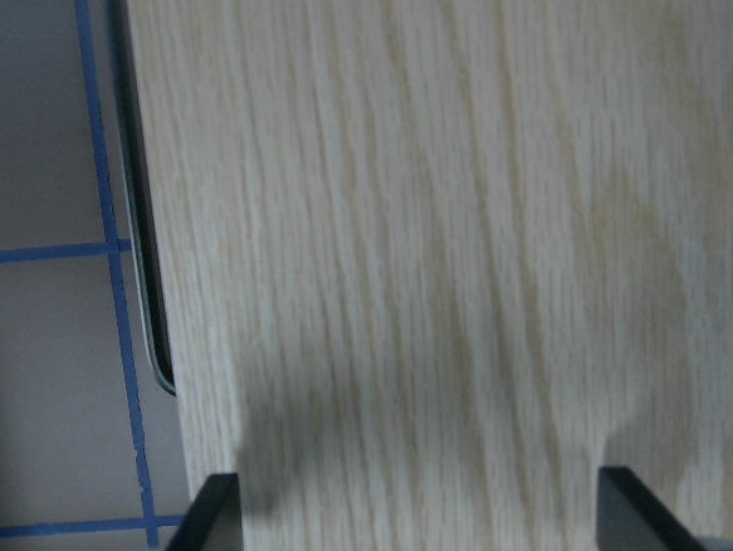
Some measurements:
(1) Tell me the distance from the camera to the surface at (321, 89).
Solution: 14.6cm
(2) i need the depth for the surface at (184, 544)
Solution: 11.4cm
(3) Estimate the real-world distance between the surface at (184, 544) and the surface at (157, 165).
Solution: 9.2cm
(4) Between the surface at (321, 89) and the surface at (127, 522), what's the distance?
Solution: 47.0cm
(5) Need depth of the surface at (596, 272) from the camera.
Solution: 14.6cm
